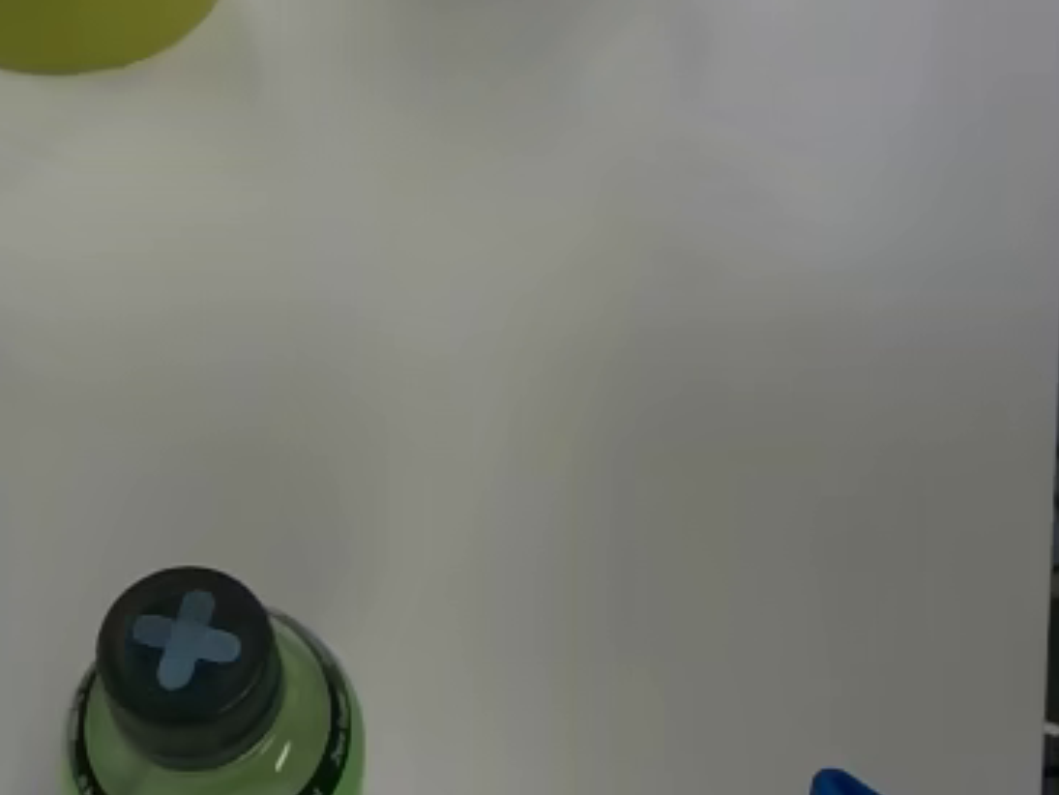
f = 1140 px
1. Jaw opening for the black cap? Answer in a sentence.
Width-wise, the black cap comes in at 2.8 centimeters.
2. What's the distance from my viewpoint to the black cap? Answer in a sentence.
Judging by eye, the black cap is 18.8 centimeters from the camera.
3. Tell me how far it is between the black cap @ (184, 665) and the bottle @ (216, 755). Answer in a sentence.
The vector from the black cap @ (184, 665) to the bottle @ (216, 755) has a length of 2.0 centimeters.
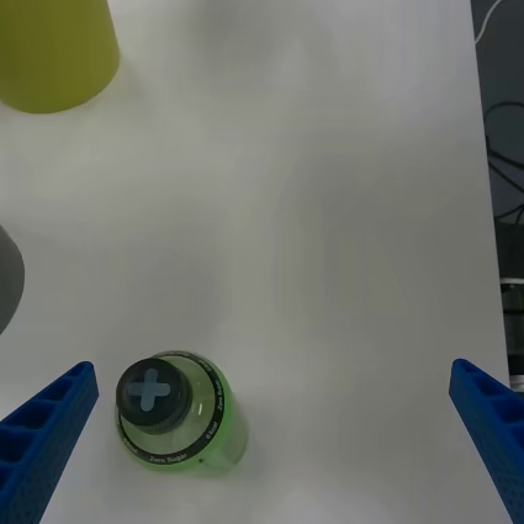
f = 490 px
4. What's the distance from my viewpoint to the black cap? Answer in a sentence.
Judging by eye, the black cap is 20.9 centimeters from the camera.
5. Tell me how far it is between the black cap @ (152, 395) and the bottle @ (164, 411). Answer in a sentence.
The vector from the black cap @ (152, 395) to the bottle @ (164, 411) has a length of 0.9 centimeters.
